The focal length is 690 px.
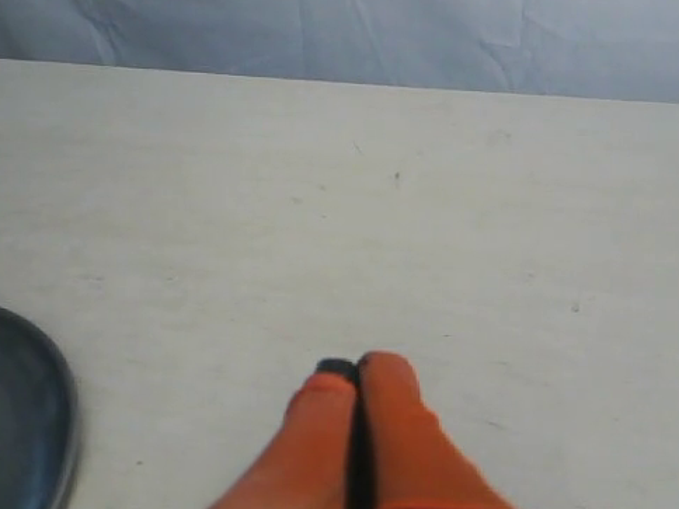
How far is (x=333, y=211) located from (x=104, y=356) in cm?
17.5

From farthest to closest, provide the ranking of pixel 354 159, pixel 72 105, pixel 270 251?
pixel 72 105, pixel 354 159, pixel 270 251

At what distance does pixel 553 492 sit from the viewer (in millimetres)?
295

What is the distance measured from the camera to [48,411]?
1.071 ft

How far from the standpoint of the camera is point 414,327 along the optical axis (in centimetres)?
37.5

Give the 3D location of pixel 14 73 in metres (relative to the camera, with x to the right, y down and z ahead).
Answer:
(-0.310, -0.173, 0.671)

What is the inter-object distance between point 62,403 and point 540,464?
0.218 metres

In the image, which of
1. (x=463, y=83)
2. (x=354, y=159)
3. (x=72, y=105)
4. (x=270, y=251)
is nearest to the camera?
(x=270, y=251)

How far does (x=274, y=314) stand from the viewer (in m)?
0.387

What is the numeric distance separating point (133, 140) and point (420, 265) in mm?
272

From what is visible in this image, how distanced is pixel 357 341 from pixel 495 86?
1.495 ft

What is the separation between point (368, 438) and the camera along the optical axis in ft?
0.309

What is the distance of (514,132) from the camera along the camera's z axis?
54.9 cm

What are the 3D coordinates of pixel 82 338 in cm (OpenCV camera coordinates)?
(-13.7, 4.5, 37.8)

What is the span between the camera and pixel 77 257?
435 millimetres

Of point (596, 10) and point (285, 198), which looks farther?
point (596, 10)

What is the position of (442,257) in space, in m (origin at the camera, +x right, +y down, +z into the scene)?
(0.063, 0.002, 0.423)

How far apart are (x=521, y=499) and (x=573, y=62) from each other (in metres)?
0.521

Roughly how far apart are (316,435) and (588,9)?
2.199 feet

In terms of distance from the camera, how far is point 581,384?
0.340m

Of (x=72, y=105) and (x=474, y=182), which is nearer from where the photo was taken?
(x=474, y=182)

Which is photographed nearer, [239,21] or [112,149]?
[112,149]

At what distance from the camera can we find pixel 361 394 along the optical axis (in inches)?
4.01
